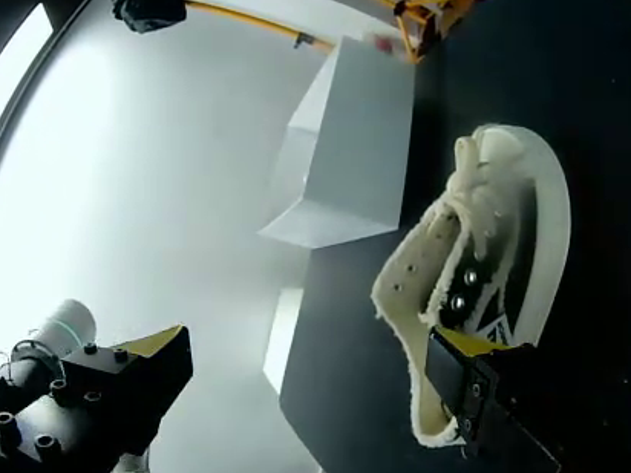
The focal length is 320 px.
Q: Quick one: the spot at pixel 532,329 nearer the lens than the white box near 340,147? Write 1 for yes and 0 for no.
A: 1
Q: Is the spot at pixel 115,267 nearer the camera than the spot at pixel 474,176, or is it the reverse?
A: the spot at pixel 474,176
Q: What's the distance to the shoe near 492,241 from the camera position? Answer in metres. Roughly is fine.
A: It's roughly 0.18 m from the lens.
